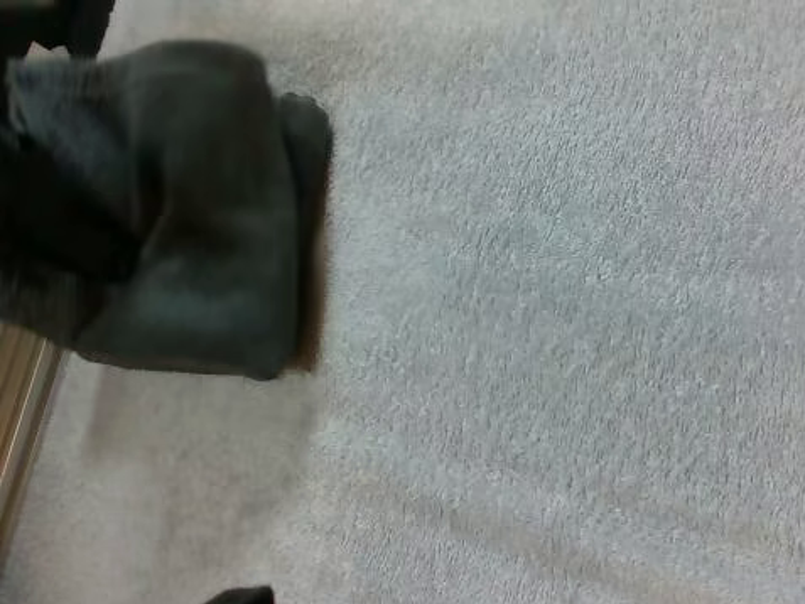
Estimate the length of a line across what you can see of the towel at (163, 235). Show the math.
Real span ≈ 15.7 cm
Opposite edges: (159, 368), (171, 43)
Apparent span = √((171 − 159)² + (368 − 43)²) = 325 px
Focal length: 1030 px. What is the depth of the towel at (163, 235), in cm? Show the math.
Distance from the camera = focal length × real span ÷ apparent span = 1030 × 15.7 ÷ 325 = 49.8 cm
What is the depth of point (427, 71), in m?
0.51
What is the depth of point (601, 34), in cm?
46.2
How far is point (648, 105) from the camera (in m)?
0.44
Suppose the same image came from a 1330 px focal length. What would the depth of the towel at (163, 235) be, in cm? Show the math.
Distance from the camera = focal length × real span ÷ apparent span = 1330 × 15.7 ÷ 325 = 64.2 cm
